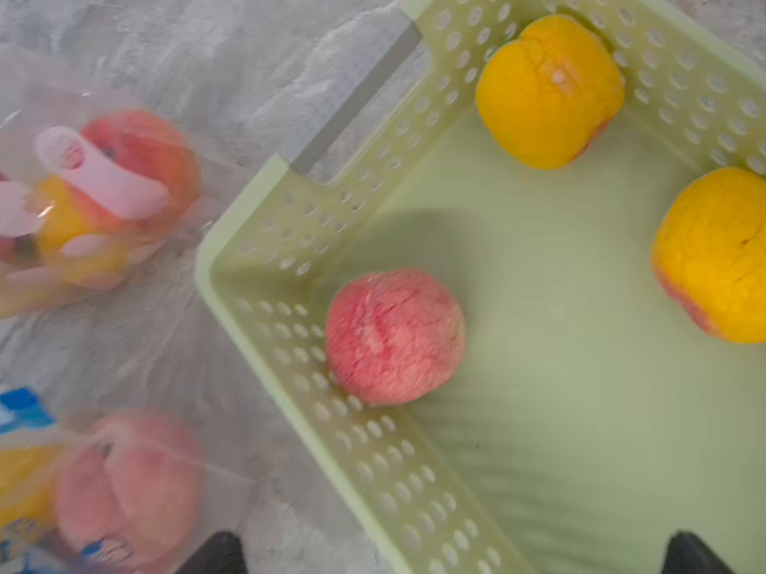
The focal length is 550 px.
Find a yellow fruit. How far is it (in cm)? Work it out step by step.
Location: (549, 91)
Edges: (503, 45), (595, 136)
Size in pixels = sqrt((595 - 503)**2 + (136 - 45)**2) = 129 px
Physical size ~ 5.9 cm
Distance from the camera = focal length * physical size / size in pixels = 550 * 5.9 / 129 = 25.2 cm
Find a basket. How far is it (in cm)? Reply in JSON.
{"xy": [609, 429], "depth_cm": 27.3}
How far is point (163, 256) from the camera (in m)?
0.36
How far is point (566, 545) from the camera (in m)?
0.27
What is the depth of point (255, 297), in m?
0.27
